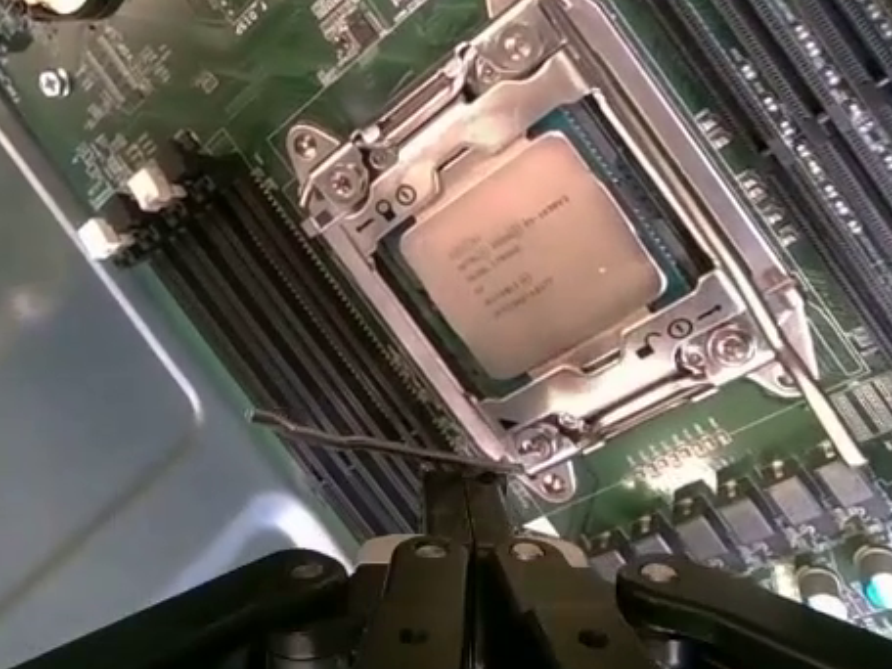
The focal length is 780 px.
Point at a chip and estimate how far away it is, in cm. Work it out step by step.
Location: (531, 261)
Endpoints: (450, 324), (618, 205)
Size in pixels = √((618 - 450)² + (324 - 205)²) = 206 px
Actual size ≈ 4.2 cm
Depth = focal length × actual size / size in pixels = 780 × 4.2 / 206 = 15.9 cm
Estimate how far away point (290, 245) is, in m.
0.18
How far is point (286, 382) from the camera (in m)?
0.19
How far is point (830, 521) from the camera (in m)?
0.15
